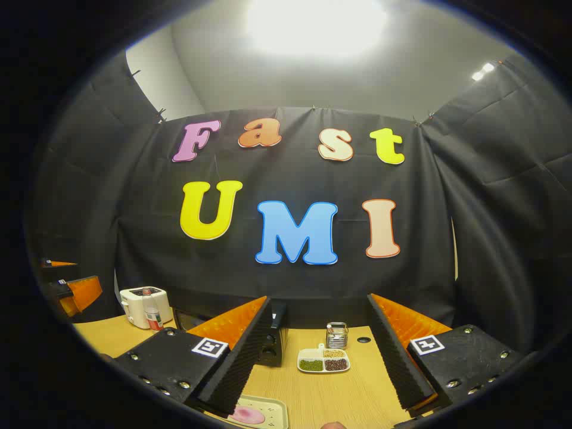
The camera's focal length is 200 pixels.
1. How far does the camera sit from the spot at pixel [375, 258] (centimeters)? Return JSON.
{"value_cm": 69.1}
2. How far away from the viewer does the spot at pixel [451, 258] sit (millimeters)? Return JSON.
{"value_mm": 609}
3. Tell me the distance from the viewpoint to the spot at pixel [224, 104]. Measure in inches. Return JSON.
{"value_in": 79.4}
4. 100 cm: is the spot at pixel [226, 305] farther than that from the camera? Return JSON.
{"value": false}
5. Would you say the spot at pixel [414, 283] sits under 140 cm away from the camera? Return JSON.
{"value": true}
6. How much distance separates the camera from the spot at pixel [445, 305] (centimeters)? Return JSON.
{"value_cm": 55.2}
